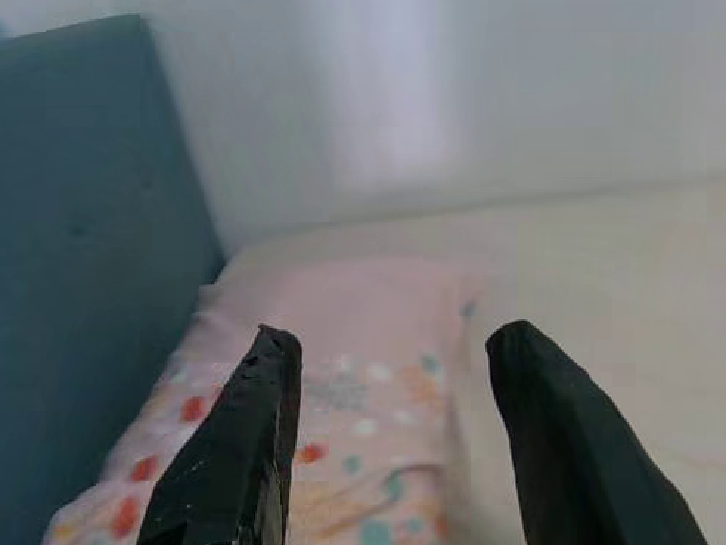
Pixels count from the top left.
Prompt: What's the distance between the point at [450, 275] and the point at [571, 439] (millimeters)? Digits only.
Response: 726

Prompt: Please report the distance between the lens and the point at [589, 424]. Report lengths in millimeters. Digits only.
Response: 76

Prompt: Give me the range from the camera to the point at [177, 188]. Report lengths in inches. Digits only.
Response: 39.8

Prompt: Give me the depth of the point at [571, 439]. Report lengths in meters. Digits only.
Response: 0.075

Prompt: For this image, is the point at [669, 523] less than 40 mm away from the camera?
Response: no

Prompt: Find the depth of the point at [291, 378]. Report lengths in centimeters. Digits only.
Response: 9.4

